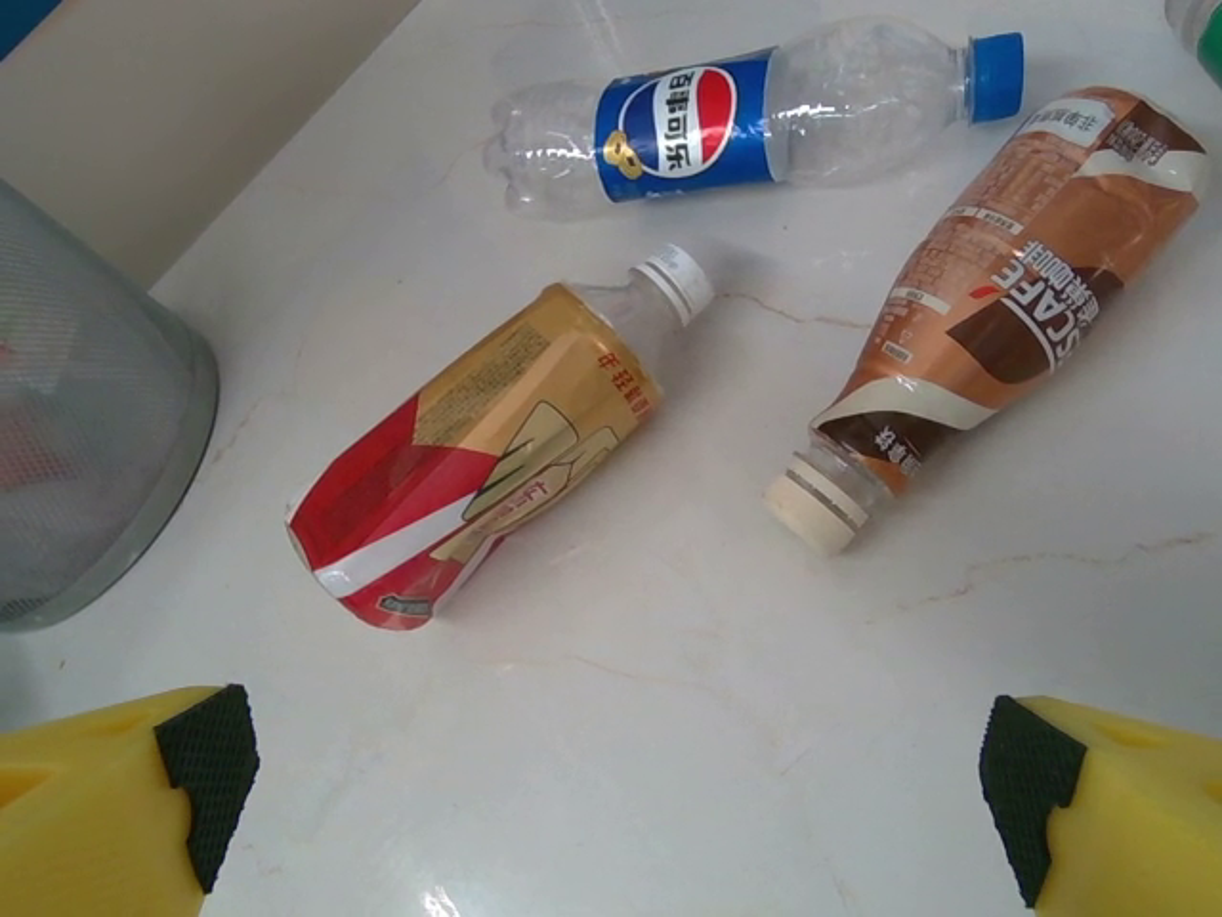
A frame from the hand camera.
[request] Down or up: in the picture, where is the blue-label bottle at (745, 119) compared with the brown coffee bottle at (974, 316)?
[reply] up
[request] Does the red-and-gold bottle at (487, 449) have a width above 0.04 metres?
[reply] yes
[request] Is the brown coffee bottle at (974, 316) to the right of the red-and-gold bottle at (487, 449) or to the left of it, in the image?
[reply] right
